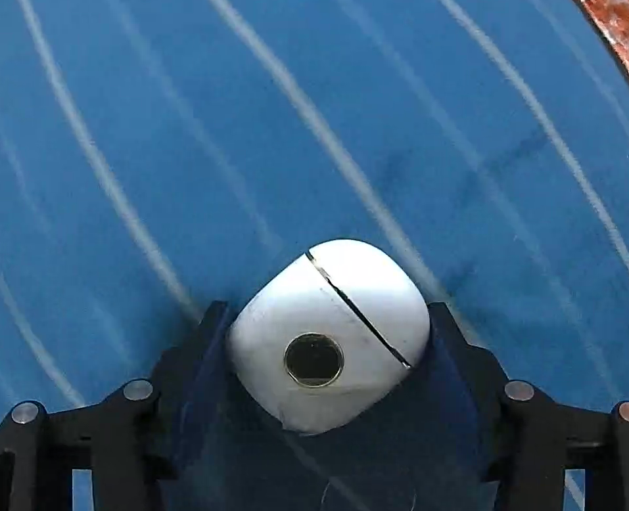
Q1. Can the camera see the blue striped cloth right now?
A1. Yes.

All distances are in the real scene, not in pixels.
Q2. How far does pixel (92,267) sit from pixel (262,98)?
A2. 79 mm.

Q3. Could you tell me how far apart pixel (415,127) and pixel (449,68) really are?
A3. 25 mm.

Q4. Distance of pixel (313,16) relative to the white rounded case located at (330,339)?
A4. 101 mm.

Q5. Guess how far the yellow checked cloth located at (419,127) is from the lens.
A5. No yellow checked cloth in this image.

